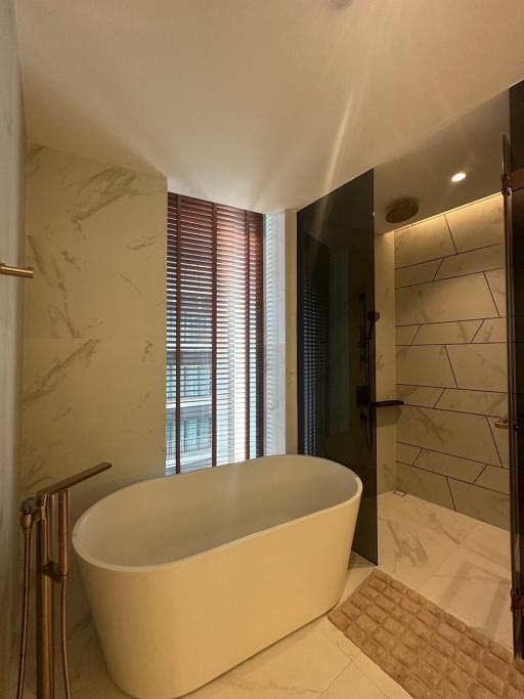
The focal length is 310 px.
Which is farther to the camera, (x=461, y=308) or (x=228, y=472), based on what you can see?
(x=461, y=308)

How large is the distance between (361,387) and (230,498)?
3.85 feet

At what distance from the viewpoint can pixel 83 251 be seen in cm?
185

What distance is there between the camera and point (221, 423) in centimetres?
256

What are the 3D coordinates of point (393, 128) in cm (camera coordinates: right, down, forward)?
(70, -117, 163)

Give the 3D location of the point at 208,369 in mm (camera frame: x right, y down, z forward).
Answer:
(-439, 167, 2510)

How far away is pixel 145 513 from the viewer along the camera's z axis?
1.76m

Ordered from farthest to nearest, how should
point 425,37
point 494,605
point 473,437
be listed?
point 473,437, point 494,605, point 425,37

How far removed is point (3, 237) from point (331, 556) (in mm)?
1922

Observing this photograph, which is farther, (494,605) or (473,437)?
(473,437)

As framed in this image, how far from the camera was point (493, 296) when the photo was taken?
2418mm

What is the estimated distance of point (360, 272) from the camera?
2.14 m

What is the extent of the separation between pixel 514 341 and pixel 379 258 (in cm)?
182

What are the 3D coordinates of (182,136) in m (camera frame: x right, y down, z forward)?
(-0.44, -1.17, 1.69)

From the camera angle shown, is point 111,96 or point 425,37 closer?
point 425,37

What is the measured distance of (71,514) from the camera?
179 cm

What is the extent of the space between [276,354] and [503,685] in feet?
6.95

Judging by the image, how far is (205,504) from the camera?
6.42 feet

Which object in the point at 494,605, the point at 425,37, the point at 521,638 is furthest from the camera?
the point at 494,605

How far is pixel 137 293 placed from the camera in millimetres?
1992

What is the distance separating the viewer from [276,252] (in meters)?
2.68

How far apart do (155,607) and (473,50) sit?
2432 millimetres

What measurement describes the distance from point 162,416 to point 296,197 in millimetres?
1907
